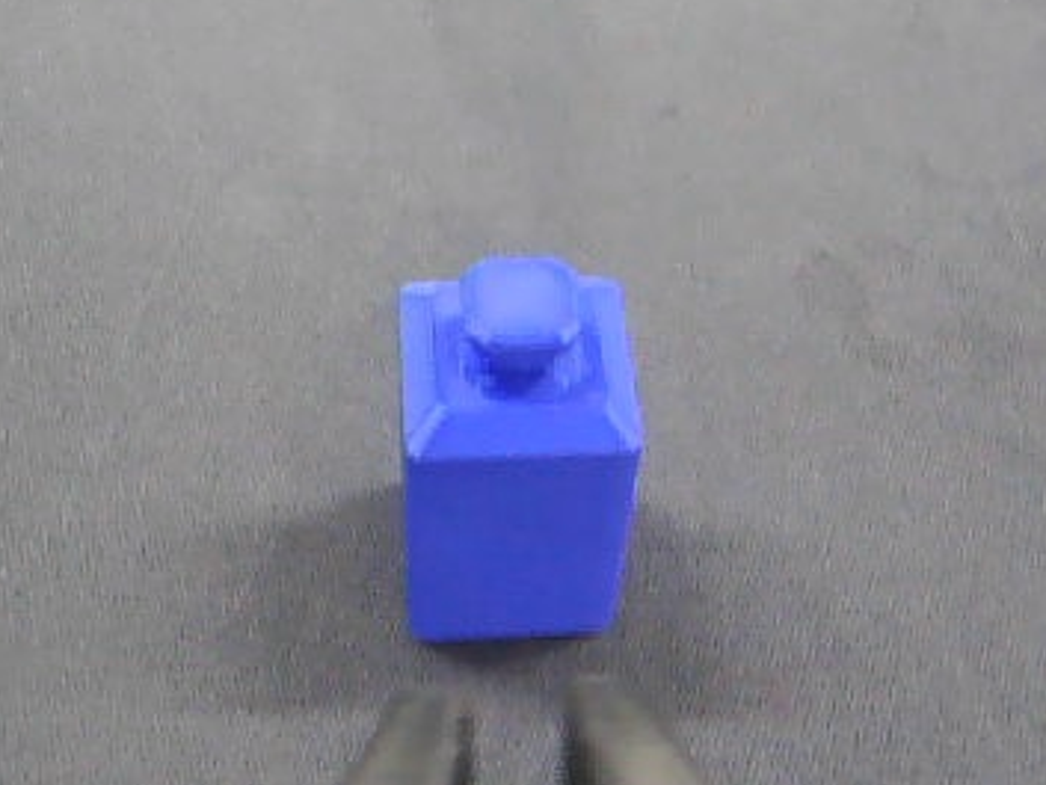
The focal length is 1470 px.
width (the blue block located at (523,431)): 4 centimeters
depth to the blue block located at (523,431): 27 centimeters
